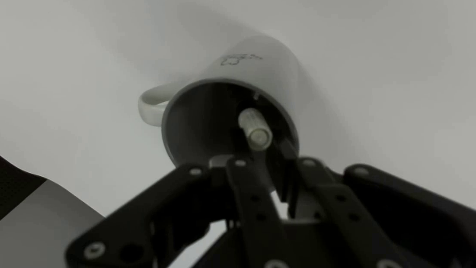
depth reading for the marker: 6 in
